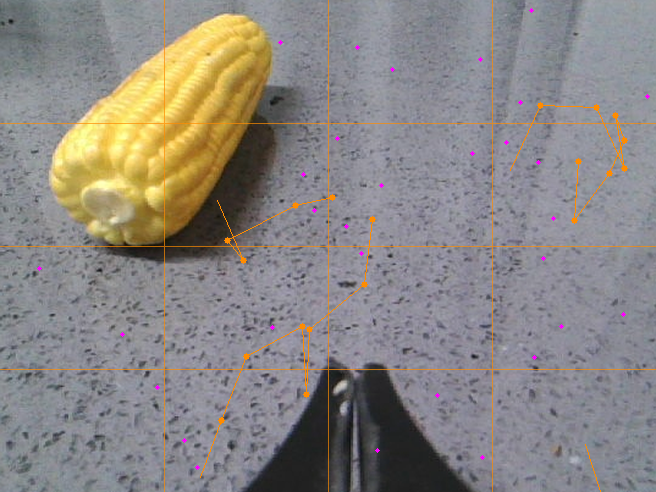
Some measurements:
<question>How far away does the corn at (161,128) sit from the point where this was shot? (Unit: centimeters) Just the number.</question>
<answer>20.1</answer>
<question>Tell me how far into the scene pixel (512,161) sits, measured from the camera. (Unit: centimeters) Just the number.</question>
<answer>27.4</answer>
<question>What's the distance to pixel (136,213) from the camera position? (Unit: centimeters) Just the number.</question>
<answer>20.0</answer>
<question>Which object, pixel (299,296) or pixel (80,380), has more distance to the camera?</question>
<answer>pixel (299,296)</answer>
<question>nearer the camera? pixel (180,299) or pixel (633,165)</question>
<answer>pixel (180,299)</answer>
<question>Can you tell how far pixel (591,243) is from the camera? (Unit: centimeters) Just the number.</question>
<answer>22.5</answer>
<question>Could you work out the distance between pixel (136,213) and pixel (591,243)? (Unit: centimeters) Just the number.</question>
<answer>16.6</answer>
